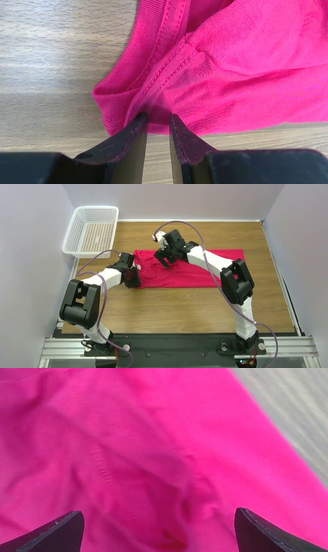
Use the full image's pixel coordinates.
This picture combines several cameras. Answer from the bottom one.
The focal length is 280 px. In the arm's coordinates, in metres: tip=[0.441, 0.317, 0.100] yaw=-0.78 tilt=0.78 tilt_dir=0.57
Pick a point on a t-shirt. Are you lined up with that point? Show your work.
T-shirt: at (82, 413)
Spot straight below the gripper: (144, 496)
Error right in the image ≈ -0.041 m
Error up in the image ≈ 0.058 m
Image right, in the arm's axes = (cos(yaw), sin(yaw)) = (cos(-0.78), sin(-0.78)) = (0.711, -0.703)
Image up, in the arm's axes = (-sin(yaw), cos(yaw)) = (0.703, 0.711)
Move = error right × image right + error up × image up = -0.041 × (0.711, -0.703) + 0.058 × (0.703, 0.711) = (0.012, 0.070) m
New position = tip + move = (0.441, 0.317) + (0.012, 0.070) = (0.453, 0.387) m
Length of the move = √(0.012² + 0.070²) = 0.071 m
Lined up (within 0.02 m)? 0.071 ≥ 0.02, so no
